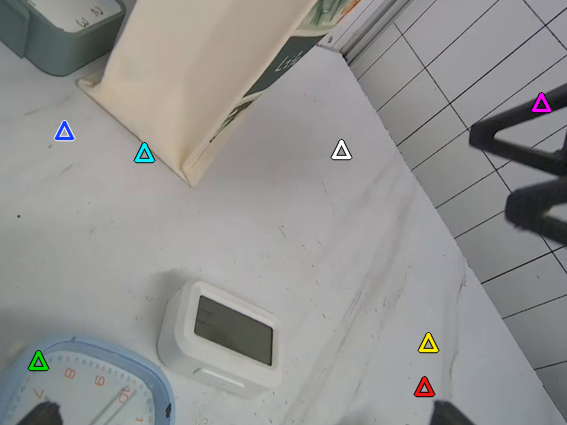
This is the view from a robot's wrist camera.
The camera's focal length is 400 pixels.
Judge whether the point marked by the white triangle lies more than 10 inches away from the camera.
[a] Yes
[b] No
a
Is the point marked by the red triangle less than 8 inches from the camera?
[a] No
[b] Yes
a
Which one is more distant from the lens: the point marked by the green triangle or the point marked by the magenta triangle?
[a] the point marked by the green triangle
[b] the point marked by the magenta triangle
b
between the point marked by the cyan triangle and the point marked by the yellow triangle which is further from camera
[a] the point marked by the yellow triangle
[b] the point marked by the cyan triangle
a
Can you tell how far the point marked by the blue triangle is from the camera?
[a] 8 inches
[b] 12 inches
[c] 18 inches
b
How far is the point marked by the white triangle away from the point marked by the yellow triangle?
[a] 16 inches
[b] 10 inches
b
